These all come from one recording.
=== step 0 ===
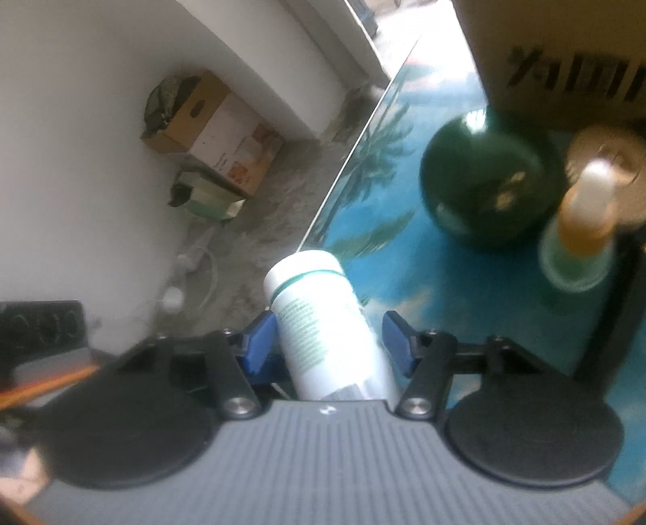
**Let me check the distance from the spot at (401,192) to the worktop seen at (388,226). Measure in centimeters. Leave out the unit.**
2.9

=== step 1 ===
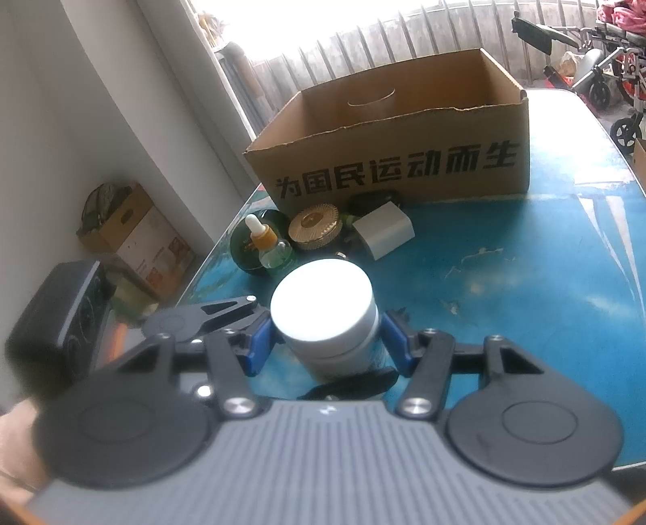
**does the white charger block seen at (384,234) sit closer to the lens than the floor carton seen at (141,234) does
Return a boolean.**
true

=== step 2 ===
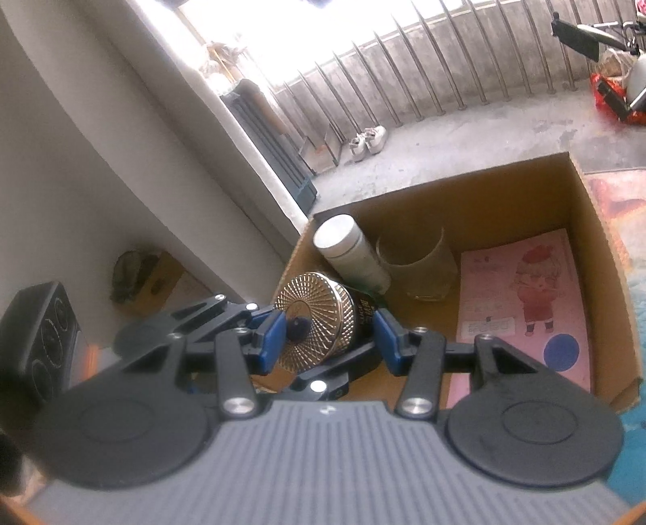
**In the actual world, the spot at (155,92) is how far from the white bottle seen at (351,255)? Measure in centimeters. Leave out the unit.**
106.8

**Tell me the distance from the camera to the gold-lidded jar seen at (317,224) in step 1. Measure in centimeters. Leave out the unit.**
30.8

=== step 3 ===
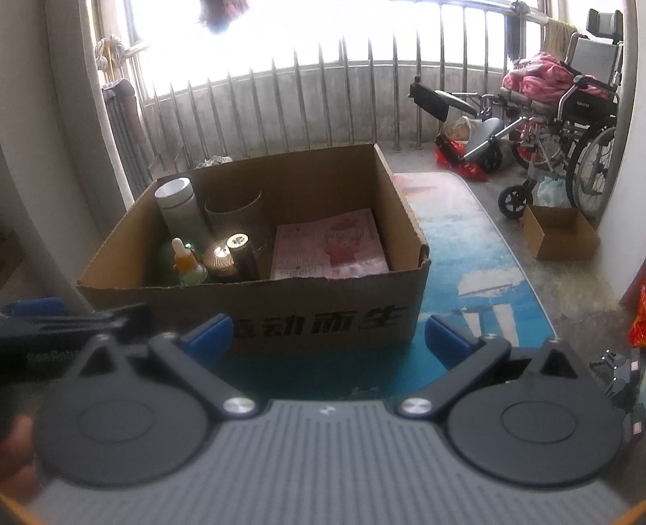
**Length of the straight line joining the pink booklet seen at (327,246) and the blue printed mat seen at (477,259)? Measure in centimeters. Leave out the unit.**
18.6

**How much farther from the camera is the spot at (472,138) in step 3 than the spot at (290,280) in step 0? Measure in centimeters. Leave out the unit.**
96.0

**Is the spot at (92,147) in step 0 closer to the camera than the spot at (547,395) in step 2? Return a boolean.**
false

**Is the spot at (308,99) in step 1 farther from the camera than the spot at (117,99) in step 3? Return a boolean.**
false

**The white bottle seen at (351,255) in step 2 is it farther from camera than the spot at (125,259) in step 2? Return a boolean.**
false

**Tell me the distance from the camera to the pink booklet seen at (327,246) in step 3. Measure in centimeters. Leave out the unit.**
35.9

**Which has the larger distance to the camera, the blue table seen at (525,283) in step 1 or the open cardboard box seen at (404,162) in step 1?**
open cardboard box

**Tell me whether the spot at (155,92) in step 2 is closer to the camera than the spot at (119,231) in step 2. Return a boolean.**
true

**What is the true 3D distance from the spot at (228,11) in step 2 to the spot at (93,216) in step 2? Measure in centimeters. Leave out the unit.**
166.3

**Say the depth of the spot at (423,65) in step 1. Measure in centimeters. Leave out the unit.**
38.9

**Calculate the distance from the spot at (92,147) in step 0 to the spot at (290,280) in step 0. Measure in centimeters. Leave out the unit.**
147.2

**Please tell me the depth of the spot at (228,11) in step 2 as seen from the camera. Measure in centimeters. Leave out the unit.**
155.0

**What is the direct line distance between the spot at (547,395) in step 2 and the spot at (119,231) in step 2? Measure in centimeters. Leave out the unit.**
174.9

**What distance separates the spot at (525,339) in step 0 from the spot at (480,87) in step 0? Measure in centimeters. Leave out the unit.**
20.1

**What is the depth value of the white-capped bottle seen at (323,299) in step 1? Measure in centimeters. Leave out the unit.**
12.6

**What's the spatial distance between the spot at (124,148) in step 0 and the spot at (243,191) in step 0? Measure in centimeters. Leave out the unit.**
64.7

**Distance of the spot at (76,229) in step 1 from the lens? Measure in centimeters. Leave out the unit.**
119.6

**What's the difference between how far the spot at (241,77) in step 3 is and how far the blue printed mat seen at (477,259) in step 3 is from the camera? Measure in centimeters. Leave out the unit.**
134.5

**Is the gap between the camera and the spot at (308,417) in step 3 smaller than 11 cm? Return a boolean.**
true

